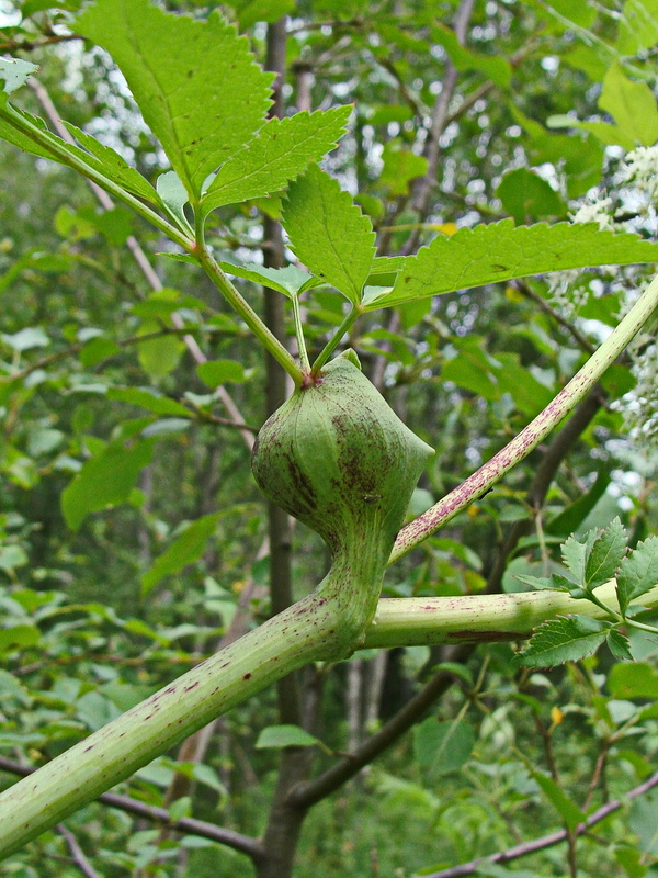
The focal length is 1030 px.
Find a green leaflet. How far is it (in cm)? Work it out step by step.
Position in the image: (276, 156)
Edge pixels: (203, 203), (351, 108)
Size in pixels = √((351 - 203)² + (203 - 108)²) = 176 px
True size ≈ 4.8 cm
Distance from the camera = focal length · true size / size in pixels = 1030 · 4.8 / 176 = 28.1 cm
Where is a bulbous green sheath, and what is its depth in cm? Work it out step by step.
Position in the image: (342, 482)
Edge pixels: (327, 366), (358, 644)
Size in pixels = √((358 - 327)² + (644 - 366)²) = 280 px
True size ≈ 7.3 cm
Distance from the camera = focal length · true size / size in pixels = 1030 · 7.3 / 280 = 26.9 cm
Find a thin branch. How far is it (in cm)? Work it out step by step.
Position in the image: (377, 739)
Edge pixels: (296, 807), (472, 649)
Size in pixels = √((472 - 296)² + (807 - 649)²) = 237 px
True size ≈ 13.4 cm
Distance from the camera = focal length · true size / size in pixels = 1030 · 13.4 / 237 = 58.2 cm
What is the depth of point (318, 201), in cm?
28.6
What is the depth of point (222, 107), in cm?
25.9
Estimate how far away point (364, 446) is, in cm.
26.4
